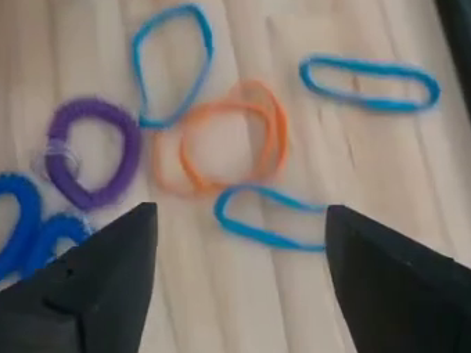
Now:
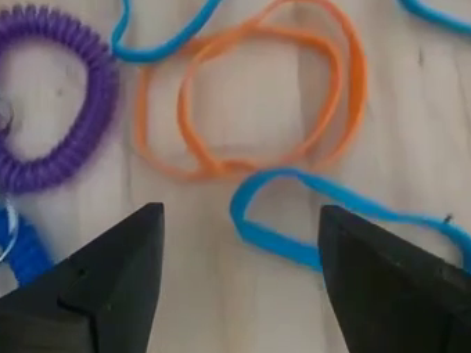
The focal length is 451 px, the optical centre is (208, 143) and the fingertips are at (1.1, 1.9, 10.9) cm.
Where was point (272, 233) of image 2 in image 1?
[241, 224]
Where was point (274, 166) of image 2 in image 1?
[238, 184]
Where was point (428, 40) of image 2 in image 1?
[322, 105]
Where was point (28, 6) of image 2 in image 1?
[83, 98]
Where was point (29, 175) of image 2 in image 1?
[94, 199]
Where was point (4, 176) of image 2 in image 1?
[79, 201]
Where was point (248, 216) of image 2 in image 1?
[226, 215]
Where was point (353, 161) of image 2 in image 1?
[285, 178]
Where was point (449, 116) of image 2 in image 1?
[338, 148]
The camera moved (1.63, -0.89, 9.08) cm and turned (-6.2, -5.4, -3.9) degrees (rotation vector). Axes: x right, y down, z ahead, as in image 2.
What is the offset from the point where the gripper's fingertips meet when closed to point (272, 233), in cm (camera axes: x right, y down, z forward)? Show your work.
Match in image 1: (241, 224)
Lens distortion: small
Corrected for the turn = (241, 224) rotated by (6.2, 5.4, 3.9) degrees = (279, 178)
Parallax in y = 178 − 233 = -55 px
Pixels from centre = 178 − 143 = 35 px
Depth = (focal length × move down − pixels from centre × move ahead) ÷ parallax = (451 × (-0.89) − 35 × 9.08) ÷ (-55) = (-401.39 − 317.8) ÷ (-55) = -719.19 ÷ (-55) = 13.1 cm
Right of the camera = (x − centre x) × depth ÷ focal length = (272 − 208) × 13.1 ÷ 451 = 1.9 cm
Down from the camera = (y − centre y) × depth ÷ focal length = (233 − 143) × 13.1 ÷ 451 = 2.6 cm
Offset = (right, down, depth) − fingertips = (1.9, 2.6, 13.1) − (1.1, 1.9, 10.9) = (0.8, 0.7, 2.2) cm
Between the fingers? no
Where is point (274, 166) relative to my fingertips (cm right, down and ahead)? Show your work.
Match in image 1: (238, 184)
Lens distortion: small
Corrected for the turn = (238, 184) rotated by (6.2, 5.4, 3.9) degrees = (280, 139)
Parallax in y = 139 − 166 = -27 px
Pixels from centre = 139 − 143 = -4 px
Depth = (focal length × move down − pixels from centre × move ahead) ÷ parallax = (451 × (-0.89) − (-4) × 9.08) ÷ (-27) = (-401.39 − (-36.32)) ÷ (-27) = -365.07 ÷ (-27) = 13.5 cm
Right of the camera = (x − centre x) × depth ÷ focal length = (274 − 208) × 13.5 ÷ 451 = 2.0 cm
Down from the camera = (y − centre y) × depth ÷ focal length = (166 − 143) × 13.5 ÷ 451 = 0.7 cm
Offset = (right, down, depth) − fingertips = (2.0, 0.7, 13.5) − (1.1, 1.9, 10.9) = (0.9, -1.2, 2.6) cm
Between the fingers? no
